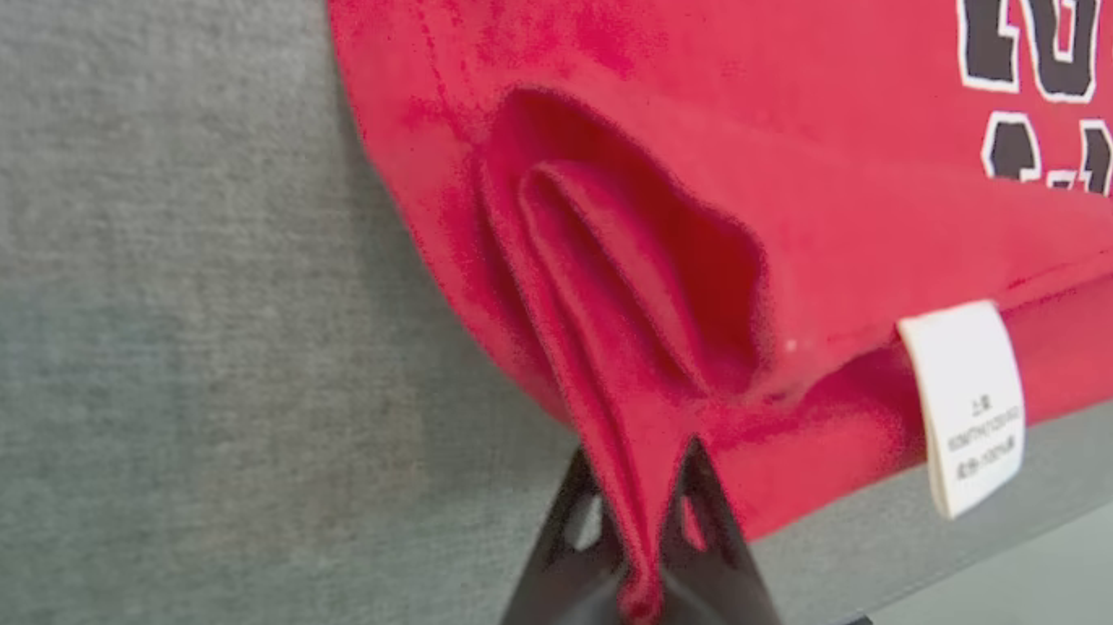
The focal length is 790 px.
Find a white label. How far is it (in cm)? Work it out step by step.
Pixel: (961, 409)
Edges: (950, 308), (988, 496)
Size in the image = sqrt((988 - 950)**2 + (496 - 308)**2) = 192 px
Physical size ~ 3.0 cm
Depth = focal length * physical size / size in the image = 790 * 3.0 / 192 = 12.3 cm
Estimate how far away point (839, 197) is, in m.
0.122
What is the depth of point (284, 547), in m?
0.110
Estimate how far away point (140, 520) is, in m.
0.098
